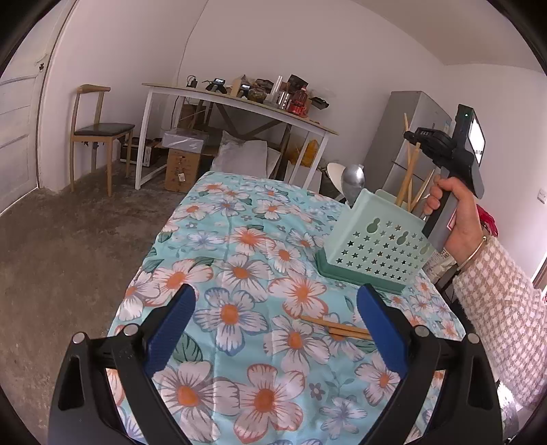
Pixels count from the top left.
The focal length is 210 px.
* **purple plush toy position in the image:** Purple plush toy not visible.
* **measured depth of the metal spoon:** 10.2 in.
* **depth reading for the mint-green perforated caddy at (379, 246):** 10.8 in.
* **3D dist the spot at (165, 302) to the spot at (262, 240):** 6.1 in.
